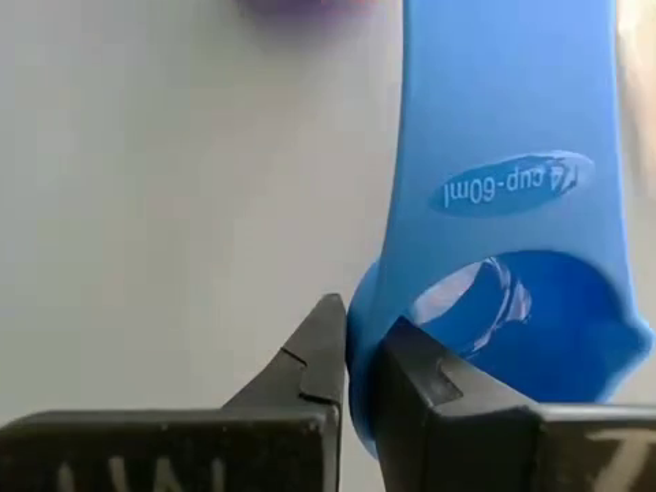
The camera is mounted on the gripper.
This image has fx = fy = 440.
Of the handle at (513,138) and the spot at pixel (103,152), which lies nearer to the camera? The handle at (513,138).
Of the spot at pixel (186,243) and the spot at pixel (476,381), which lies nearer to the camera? The spot at pixel (476,381).
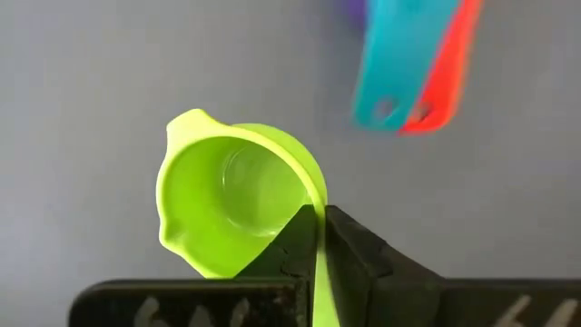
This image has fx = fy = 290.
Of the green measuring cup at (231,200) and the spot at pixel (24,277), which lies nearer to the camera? The green measuring cup at (231,200).
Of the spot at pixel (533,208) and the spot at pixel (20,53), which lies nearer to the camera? The spot at pixel (20,53).
